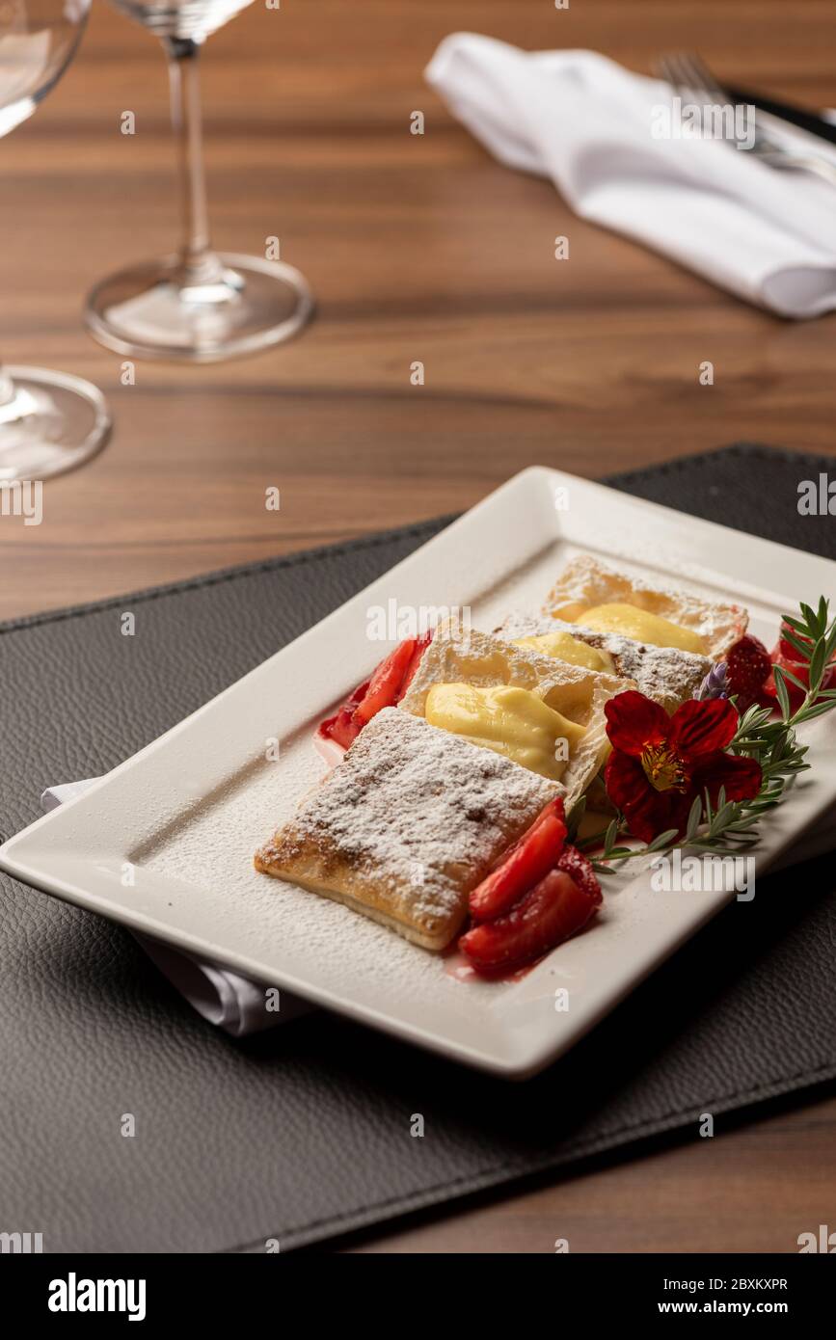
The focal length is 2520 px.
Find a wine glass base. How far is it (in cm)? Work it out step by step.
Position in the image: (200, 309)
Opposite edges: (85, 318), (312, 302)
Size in the image = sqrt((312 - 85)^2 + (318 - 302)^2) = 228 px
Actual size ≈ 8.9 cm
Depth = focal length * actual size / size in the image = 2520 * 8.9 / 228 = 98.4 cm
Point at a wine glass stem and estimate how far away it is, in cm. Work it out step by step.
Position in the image: (190, 155)
Opposite edges: (179, 38), (199, 281)
Size in the image = sqrt((199 - 179)^2 + (281 - 38)^2) = 244 px
Actual size ≈ 9.2 cm
Depth = focal length * actual size / size in the image = 2520 * 9.2 / 244 = 95.0 cm
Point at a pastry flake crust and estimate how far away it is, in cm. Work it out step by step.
Position in the image: (408, 825)
Opposite edges: (268, 873), (554, 783)
Size in the image = sqrt((554 - 268)^2 + (873 - 783)^2) = 300 px
Actual size ≈ 7.6 cm
Depth = focal length * actual size / size in the image = 2520 * 7.6 / 300 = 63.8 cm
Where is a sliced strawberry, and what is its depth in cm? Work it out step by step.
Position in the image: (529, 924)
Opposite edges: (471, 961), (599, 890)
Size in the image = sqrt((599 - 471)^2 + (961 - 890)^2) = 146 px
Actual size ≈ 3.6 cm
Depth = focal length * actual size / size in the image = 2520 * 3.6 / 146 = 62.1 cm
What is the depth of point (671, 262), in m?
1.025
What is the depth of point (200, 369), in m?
0.948
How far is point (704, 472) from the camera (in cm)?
87.9
